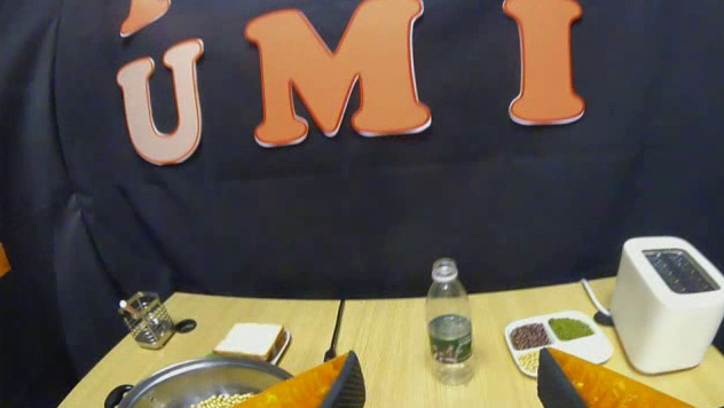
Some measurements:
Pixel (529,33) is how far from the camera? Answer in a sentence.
Looking through the camera, pixel (529,33) is about 562 millimeters away.
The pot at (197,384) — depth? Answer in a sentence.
The distance between the camera and the pot at (197,384) comes out to 390 millimeters.
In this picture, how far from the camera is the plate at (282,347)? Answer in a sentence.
The distance between the lens and the plate at (282,347) is 568 millimeters.
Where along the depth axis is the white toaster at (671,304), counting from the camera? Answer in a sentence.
The camera is separated from the white toaster at (671,304) by 301 millimeters.
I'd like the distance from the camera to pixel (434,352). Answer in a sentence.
Measured from the camera, pixel (434,352) is 432 millimeters away.
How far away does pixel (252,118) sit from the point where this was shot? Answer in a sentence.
The range from the camera to pixel (252,118) is 692 millimeters.
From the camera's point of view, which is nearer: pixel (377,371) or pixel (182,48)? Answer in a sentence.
Weighing pixel (377,371) against pixel (182,48) for camera distance, the nearer is pixel (377,371).
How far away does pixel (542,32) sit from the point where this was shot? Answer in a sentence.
Looking through the camera, pixel (542,32) is about 557 millimeters away.
